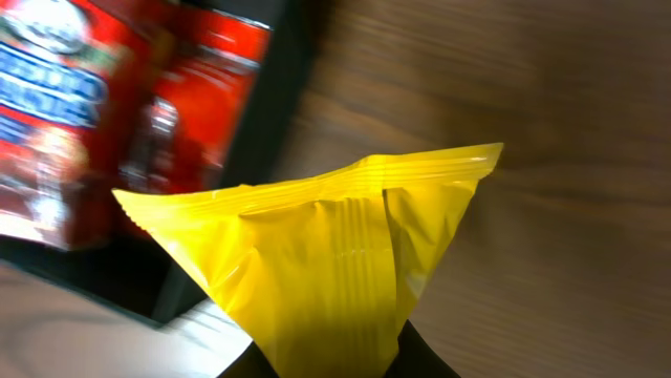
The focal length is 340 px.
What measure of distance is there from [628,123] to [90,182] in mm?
322

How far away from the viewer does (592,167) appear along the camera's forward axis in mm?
220

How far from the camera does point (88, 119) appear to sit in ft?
0.53

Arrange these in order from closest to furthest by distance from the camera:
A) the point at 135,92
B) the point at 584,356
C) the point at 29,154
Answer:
the point at 29,154
the point at 135,92
the point at 584,356

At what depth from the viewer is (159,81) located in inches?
7.66

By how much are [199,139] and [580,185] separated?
0.24m

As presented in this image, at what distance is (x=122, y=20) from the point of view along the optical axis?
160 mm

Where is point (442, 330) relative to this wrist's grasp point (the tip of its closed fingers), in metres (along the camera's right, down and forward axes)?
(0.074, 0.060, 0.131)

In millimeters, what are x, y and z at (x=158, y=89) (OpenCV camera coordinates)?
(-99, -56, 193)

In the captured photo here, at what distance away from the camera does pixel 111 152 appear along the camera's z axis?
0.18 m

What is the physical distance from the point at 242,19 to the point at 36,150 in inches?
5.06

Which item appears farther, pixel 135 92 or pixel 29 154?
pixel 135 92

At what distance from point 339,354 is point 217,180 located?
0.398 feet

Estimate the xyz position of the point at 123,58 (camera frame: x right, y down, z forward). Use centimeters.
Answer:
(-10.3, -6.4, 16.7)

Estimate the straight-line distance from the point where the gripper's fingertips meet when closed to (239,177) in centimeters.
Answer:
11.1

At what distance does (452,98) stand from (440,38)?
0.139 feet

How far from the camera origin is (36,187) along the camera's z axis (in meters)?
0.16

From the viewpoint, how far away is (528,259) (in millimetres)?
222

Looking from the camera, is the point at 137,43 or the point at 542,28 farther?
the point at 542,28

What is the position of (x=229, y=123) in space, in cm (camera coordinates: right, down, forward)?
(-6.1, -3.8, 20.0)

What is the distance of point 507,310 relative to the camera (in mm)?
222

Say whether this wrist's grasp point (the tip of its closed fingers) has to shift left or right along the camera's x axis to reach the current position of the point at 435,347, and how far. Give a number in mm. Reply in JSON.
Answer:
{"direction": "right", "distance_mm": 69}

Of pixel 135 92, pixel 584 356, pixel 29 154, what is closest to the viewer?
pixel 29 154

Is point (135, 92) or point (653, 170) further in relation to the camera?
point (653, 170)

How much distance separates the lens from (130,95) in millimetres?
180

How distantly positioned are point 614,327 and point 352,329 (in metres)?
0.24

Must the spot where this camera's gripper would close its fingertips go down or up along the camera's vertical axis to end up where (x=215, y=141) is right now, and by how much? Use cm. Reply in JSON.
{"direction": "up", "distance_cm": 6.2}
